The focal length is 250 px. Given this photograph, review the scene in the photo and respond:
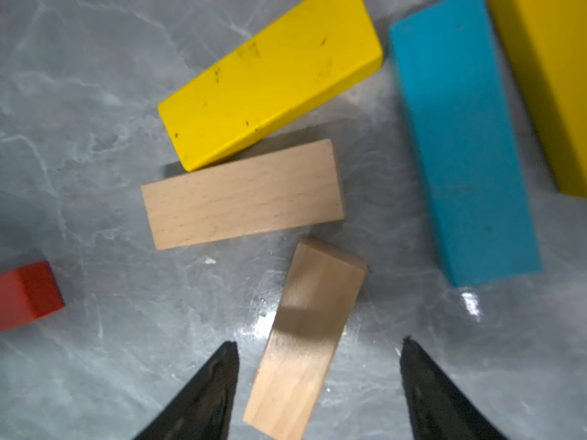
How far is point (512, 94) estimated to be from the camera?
0.09 m

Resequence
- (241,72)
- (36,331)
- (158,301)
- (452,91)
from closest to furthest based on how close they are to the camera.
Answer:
(452,91), (241,72), (158,301), (36,331)

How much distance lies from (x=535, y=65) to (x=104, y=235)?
8.13 inches

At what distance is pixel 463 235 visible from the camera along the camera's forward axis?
0.08 metres

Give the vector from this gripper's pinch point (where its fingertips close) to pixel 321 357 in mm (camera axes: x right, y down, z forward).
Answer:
(5, 4, 7)

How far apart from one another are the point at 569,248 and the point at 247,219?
0.411 ft

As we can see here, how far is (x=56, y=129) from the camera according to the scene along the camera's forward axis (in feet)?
0.47

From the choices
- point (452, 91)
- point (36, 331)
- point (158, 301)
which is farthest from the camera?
point (36, 331)

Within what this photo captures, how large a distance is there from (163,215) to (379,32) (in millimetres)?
117

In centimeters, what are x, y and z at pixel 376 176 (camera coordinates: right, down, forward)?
(3.6, -1.7, 10.3)

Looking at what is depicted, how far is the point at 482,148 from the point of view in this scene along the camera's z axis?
0.08m

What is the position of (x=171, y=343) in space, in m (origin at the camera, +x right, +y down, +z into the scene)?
(-0.069, 0.066, 0.146)

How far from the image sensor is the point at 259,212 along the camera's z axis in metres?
0.10

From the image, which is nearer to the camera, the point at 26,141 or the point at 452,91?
the point at 452,91

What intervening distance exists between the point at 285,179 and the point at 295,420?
9.8 centimetres

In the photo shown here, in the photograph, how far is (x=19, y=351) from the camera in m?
0.18

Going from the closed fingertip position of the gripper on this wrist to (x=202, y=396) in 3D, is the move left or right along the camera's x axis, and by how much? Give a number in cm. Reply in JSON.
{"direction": "left", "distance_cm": 3.4}

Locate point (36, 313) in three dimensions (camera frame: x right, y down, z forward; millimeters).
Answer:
(-146, 50, 151)

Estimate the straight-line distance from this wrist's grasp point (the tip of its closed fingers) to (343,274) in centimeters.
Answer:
3.2

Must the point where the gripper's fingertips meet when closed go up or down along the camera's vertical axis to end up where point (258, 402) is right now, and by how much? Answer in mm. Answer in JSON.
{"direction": "down", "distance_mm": 27}

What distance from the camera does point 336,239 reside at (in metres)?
0.11

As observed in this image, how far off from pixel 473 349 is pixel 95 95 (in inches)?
8.46

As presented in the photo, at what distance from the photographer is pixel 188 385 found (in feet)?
0.26

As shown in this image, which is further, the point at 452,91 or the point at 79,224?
the point at 79,224

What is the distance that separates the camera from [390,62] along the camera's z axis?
0.10 meters

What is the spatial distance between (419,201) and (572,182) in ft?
0.16

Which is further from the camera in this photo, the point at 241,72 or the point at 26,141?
the point at 26,141
